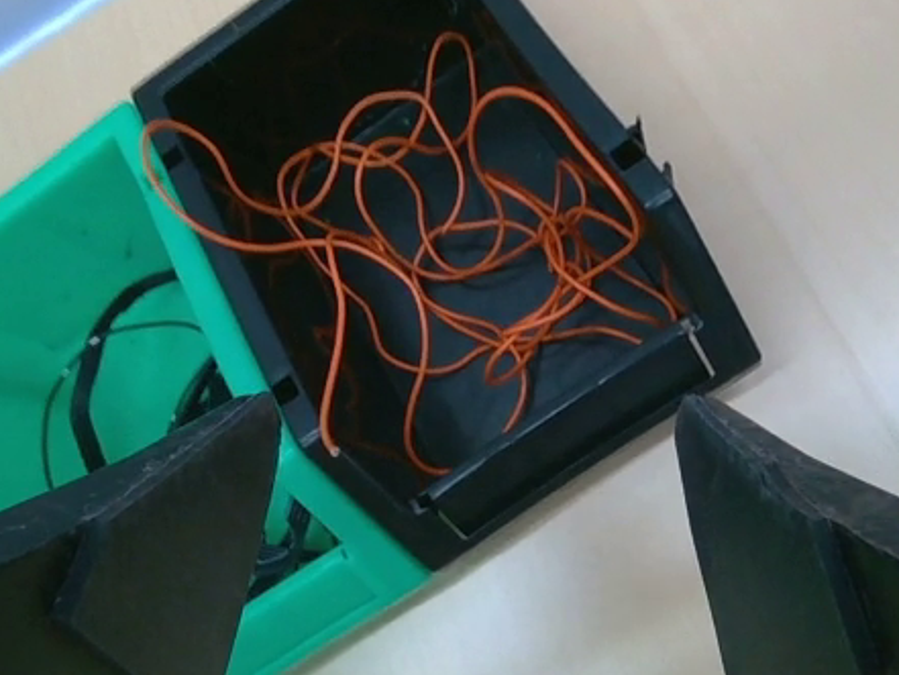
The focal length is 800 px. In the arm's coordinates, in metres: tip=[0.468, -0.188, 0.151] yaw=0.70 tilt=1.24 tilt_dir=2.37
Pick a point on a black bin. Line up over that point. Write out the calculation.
Black bin: at (349, 27)
Going straight down, the gripper lands at: (579, 479)
Offset right in the picture ≈ -0.069 m
Offset up in the picture ≈ 0.154 m
Picture right, in the arm's axes = (cos(yaw), sin(yaw)) = (cos(0.70), sin(0.70)) = (0.765, 0.644)
Picture up, in the arm's axes = (-sin(yaw), cos(yaw)) = (-0.644, 0.765)
Move = offset right · picture right + offset up · picture up = -0.069 · (0.765, 0.644) + 0.154 · (-0.644, 0.765) = (-0.152, 0.073) m
Target = tip + move = (0.468, -0.188) + (-0.152, 0.073) = (0.316, -0.115) m
Distance to move = √((-0.152)² + 0.073²) = 0.169 m
Lined up before moving (within 0.02 m)? 0.169 ≥ 0.02, so no
